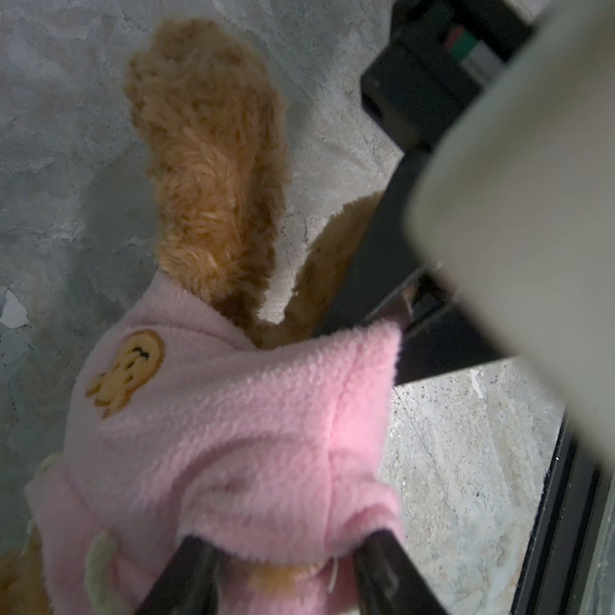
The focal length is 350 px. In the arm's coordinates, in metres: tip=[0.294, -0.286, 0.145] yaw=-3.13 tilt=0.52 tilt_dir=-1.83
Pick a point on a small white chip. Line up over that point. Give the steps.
Small white chip: at (13, 312)
Going straight down, the gripper lands at: (285, 515)
Error right in the image: about -0.142 m
Error up in the image: about 0.057 m
Image right, in the arm's axes = (cos(yaw), sin(yaw)) = (cos(-3.13), sin(-3.13)) = (-1.000, -0.012)
Image up, in the arm's axes = (-sin(yaw), cos(yaw)) = (0.012, -1.000)
Move = error right * image right + error up * image up = -0.142 * (-1.000, -0.012) + 0.057 * (0.012, -1.000) = (0.143, -0.055) m
New position = tip + move = (0.294, -0.286) + (0.143, -0.055) = (0.437, -0.341) m
Length of the move = sqrt(0.143^2 + (-0.055)^2) = 0.153 m
Lined up before the move (within 0.02 m)? 0.153 >= 0.02, so no
